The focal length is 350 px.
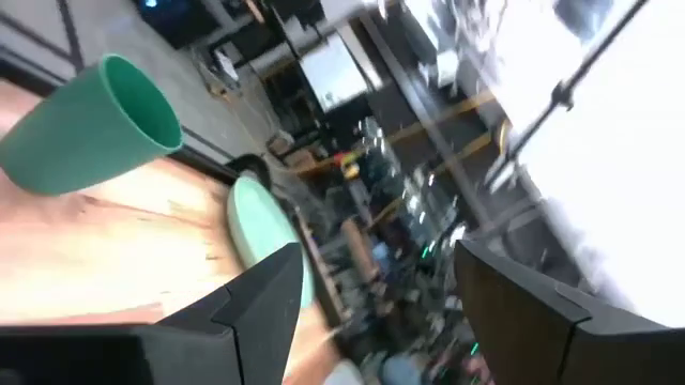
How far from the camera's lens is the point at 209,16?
308.0 centimetres

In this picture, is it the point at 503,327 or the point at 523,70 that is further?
the point at 523,70

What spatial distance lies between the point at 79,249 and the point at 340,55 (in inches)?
186.27

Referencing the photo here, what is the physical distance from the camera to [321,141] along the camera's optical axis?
4.811m

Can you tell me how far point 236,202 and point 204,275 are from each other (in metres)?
0.144

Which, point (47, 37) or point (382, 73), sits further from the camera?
point (382, 73)

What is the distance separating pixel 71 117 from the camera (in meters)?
0.228

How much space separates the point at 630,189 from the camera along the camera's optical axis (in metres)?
3.112

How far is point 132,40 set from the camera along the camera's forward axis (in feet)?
8.334

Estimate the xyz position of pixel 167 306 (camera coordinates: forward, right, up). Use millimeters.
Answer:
(327, -170, -105)

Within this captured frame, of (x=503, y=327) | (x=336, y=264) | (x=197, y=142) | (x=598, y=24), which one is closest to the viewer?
(x=503, y=327)

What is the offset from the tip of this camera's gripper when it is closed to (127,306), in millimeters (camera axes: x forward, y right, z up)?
(174, -191, -72)

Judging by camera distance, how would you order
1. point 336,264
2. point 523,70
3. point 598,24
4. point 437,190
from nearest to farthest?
1. point 598,24
2. point 336,264
3. point 523,70
4. point 437,190

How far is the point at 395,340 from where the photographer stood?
717 millimetres

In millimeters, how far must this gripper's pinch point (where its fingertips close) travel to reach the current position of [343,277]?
3242

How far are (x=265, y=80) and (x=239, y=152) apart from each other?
6.222 ft

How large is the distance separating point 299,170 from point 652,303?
4361 mm

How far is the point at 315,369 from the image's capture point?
0.569 m

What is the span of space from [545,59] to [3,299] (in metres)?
4.361

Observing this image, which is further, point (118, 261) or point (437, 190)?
point (437, 190)

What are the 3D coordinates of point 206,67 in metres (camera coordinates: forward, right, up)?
(3.705, -1.505, 1.378)

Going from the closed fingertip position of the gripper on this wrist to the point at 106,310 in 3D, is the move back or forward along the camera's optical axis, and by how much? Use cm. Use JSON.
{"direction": "forward", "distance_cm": 15.4}

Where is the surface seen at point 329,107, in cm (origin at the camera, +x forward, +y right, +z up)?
(459.5, -22.6, 117.4)

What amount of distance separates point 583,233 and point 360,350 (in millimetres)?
4473

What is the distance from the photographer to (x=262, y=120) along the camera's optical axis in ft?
16.152

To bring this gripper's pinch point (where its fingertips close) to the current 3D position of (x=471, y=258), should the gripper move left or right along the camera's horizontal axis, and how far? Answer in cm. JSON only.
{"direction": "right", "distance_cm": 2.4}

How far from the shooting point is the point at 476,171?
4837mm
